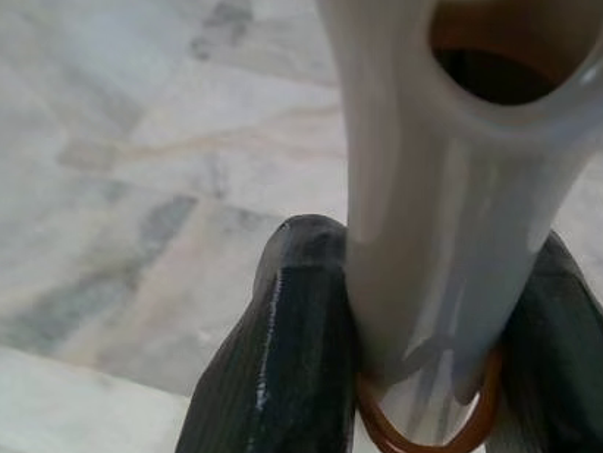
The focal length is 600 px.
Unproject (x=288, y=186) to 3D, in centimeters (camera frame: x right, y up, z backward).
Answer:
(-2.0, 6.5, -99.4)

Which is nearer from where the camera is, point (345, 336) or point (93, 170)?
point (345, 336)

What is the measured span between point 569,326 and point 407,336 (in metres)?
0.018

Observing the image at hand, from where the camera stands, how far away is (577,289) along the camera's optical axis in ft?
0.223

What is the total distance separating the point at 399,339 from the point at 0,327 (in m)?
0.940

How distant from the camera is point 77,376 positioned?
85.3 centimetres

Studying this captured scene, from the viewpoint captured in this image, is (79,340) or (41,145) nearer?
(79,340)

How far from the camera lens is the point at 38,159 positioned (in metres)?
1.042

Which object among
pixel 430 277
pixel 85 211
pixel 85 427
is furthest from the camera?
pixel 85 211

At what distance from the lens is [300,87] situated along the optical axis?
1120 mm

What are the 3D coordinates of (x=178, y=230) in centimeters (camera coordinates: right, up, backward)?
(-18.9, -0.7, -95.9)

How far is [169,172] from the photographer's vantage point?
1.019 metres

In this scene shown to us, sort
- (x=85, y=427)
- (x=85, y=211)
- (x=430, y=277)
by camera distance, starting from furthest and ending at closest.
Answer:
(x=85, y=211) → (x=85, y=427) → (x=430, y=277)

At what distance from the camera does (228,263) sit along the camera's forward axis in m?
0.925

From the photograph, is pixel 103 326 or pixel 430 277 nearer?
pixel 430 277

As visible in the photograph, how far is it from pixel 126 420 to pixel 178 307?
0.537 feet

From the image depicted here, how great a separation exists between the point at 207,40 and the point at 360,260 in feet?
3.960

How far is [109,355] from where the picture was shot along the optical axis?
86.3cm

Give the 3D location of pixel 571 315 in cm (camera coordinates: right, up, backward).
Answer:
(3.0, -1.0, -6.4)

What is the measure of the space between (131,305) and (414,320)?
87.7cm

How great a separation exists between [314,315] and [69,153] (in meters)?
1.059

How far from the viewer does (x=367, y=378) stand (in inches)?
2.96

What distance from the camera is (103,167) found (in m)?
1.029
